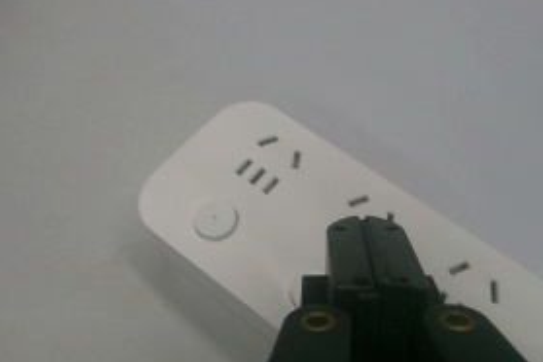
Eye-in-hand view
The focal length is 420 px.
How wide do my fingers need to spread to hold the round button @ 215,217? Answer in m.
Looks like 0.015 m.
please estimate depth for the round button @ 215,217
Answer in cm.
I'd estimate 14.7 cm.
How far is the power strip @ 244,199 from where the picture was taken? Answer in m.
0.152 m, roughly.
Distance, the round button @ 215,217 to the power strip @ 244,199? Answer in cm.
It comes to 1.2 cm.
